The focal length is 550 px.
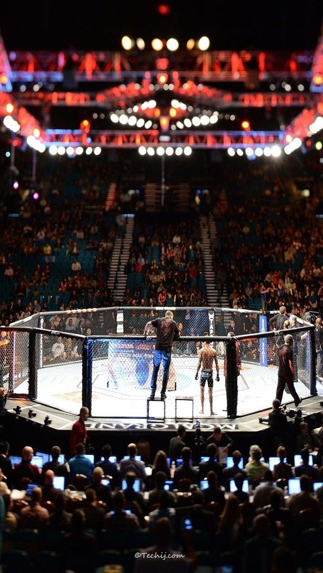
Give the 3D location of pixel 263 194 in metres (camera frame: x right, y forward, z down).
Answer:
(5.69, 30.42, -5.10)

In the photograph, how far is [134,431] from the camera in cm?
876

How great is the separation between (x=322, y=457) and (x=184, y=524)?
2.96 m

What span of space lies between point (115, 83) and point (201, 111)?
6.16 m

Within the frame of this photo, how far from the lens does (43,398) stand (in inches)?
423

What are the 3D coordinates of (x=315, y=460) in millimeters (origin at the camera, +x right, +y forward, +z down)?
(2161, 7684, 2452)

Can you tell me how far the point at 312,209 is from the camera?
27781 millimetres

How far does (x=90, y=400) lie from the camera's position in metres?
9.47

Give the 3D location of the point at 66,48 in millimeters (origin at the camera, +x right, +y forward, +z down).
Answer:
(-2968, 17047, -7441)

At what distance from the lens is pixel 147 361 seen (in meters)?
10.9

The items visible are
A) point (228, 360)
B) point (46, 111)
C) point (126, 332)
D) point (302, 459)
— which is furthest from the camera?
point (46, 111)

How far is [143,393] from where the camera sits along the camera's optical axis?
11078mm

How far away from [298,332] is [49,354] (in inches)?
206

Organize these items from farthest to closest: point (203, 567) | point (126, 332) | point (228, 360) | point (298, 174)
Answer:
point (298, 174) > point (126, 332) > point (228, 360) > point (203, 567)

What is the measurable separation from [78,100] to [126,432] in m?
15.7

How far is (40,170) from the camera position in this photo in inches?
1330

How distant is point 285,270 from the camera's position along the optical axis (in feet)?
73.9

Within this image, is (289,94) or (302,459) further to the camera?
(289,94)

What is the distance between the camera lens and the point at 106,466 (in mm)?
7211

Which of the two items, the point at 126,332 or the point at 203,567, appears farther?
the point at 126,332

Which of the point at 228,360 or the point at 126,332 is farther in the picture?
the point at 126,332

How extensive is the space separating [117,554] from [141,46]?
1599cm

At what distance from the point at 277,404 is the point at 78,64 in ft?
46.7
